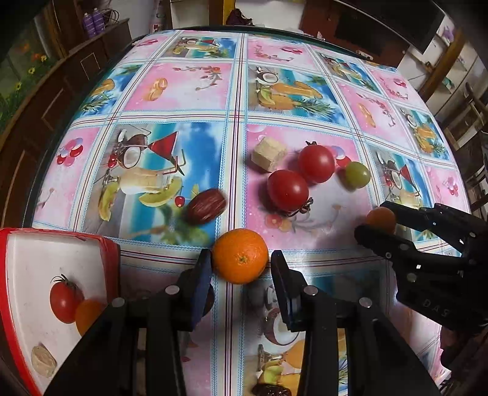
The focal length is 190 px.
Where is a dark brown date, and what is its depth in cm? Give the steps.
Position in the image: (206, 206)
Edges: (195, 195), (213, 219)
Apparent size = sqrt((213 - 195)^2 + (219 - 195)^2) = 30 px
Actual size ≈ 2.1 cm
Depth = focal length * actual size / apparent size = 190 * 2.1 / 30 = 13.3 cm
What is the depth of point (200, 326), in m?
0.108
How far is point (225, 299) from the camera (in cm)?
11.7
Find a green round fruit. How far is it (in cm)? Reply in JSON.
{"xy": [357, 174], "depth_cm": 14.1}
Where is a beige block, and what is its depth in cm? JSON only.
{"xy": [268, 154], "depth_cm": 13.4}
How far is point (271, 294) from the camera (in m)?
0.120
